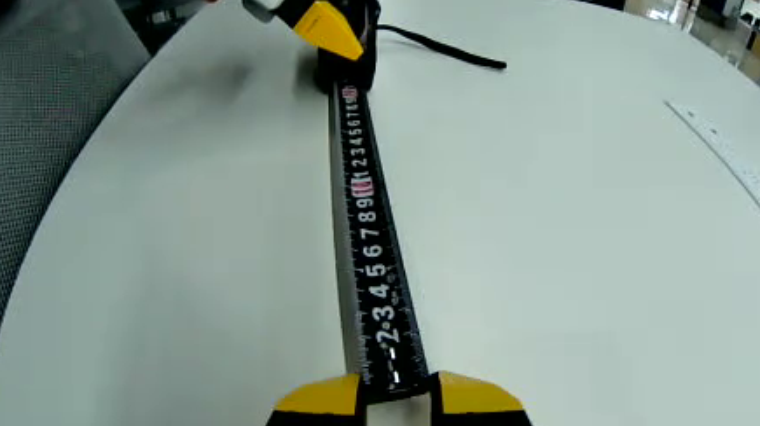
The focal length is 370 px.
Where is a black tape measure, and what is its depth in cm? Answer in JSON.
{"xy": [380, 318], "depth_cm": 13.3}
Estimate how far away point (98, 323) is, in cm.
12.9
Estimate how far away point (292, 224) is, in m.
0.184
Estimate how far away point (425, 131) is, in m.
0.247
